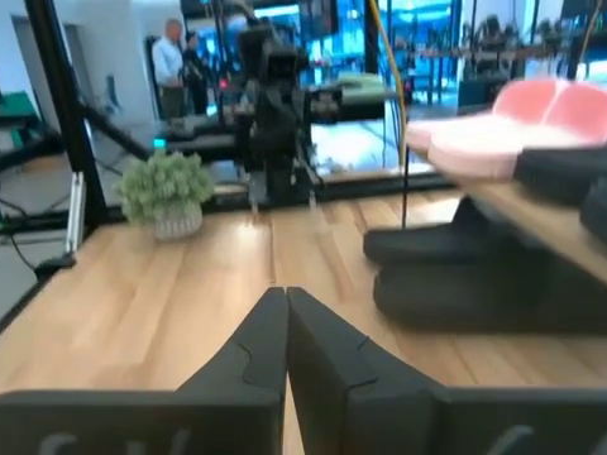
I need the image direction: is the small green plant up or down from the pink slide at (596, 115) in this shot? Down.
Is the small green plant narrow enough for gripper fingers that max out at 2 in? (Y/N) N.
Which way must the pink slide move to reach the small green plant, left or right? Left.
Benchmarked against the small green plant, is the pink slide farther or closer from the viewer's standpoint? Closer.
